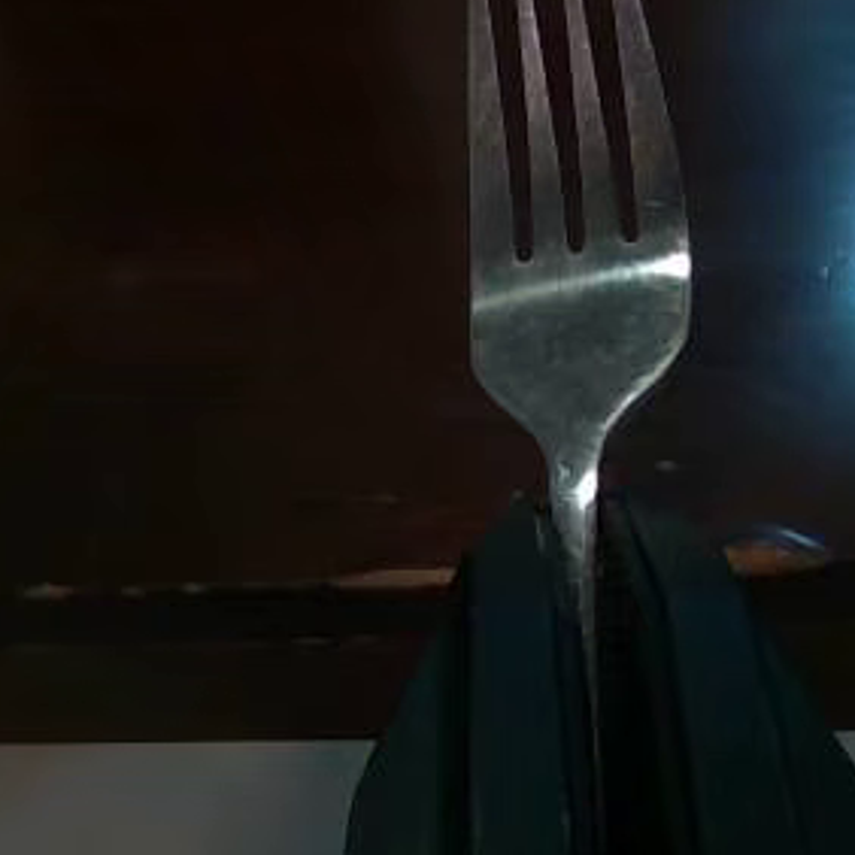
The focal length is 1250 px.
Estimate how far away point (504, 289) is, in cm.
12.9
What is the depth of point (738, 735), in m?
0.08
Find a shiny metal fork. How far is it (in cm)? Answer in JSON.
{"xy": [574, 328], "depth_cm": 12.3}
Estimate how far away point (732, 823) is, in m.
0.07
